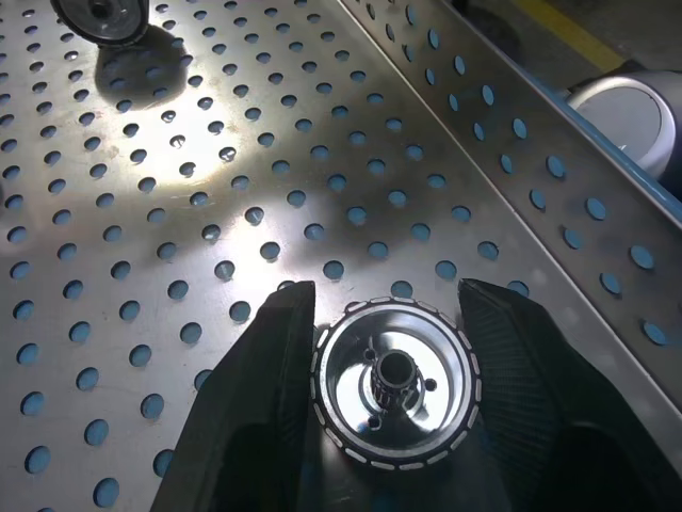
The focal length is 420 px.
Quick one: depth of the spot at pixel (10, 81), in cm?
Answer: Approximately 17.9 cm.
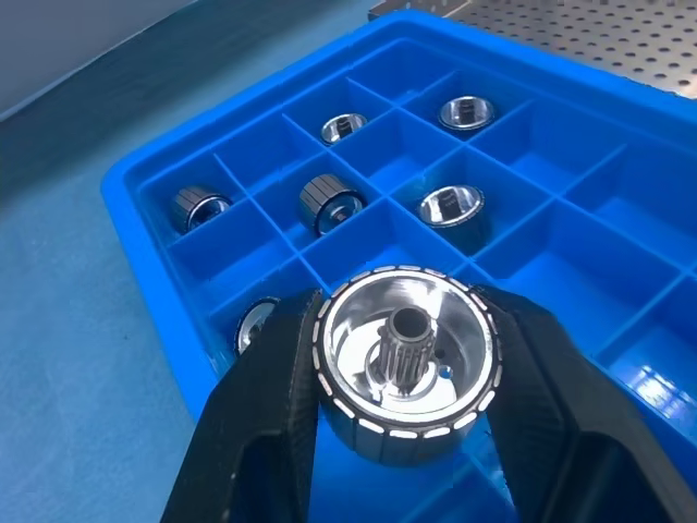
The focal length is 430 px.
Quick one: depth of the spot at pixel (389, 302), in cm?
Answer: Approximately 8.8 cm.
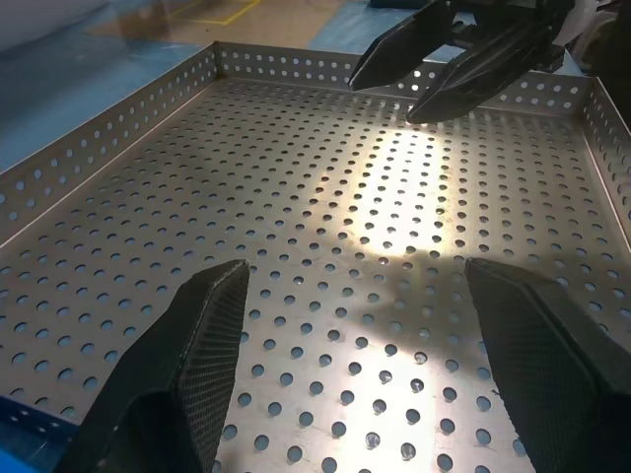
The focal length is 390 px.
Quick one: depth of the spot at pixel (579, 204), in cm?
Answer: Approximately 28.3 cm.
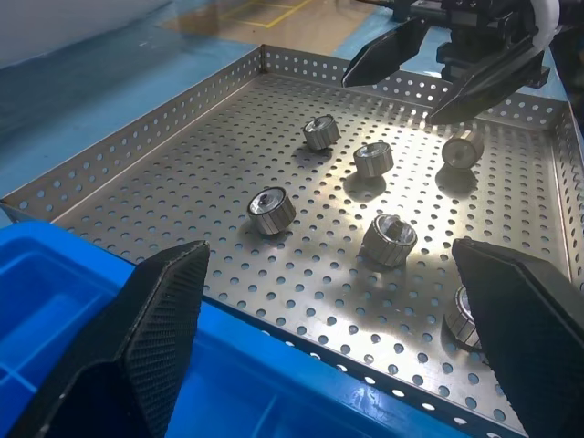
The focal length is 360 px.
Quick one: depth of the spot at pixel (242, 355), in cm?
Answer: Approximately 16.3 cm.
